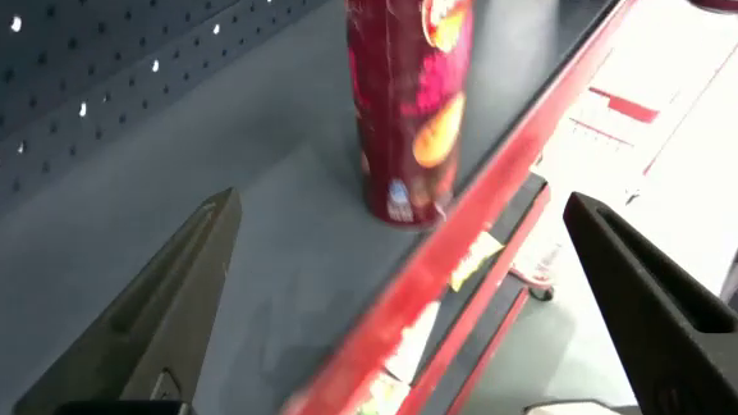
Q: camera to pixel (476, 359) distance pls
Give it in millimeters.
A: 1088
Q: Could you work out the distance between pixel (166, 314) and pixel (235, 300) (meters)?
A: 0.207
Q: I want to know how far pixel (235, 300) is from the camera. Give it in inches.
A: 10.9
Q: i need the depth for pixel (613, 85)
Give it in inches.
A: 28.5
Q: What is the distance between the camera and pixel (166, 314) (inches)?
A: 3.2
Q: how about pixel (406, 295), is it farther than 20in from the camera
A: no
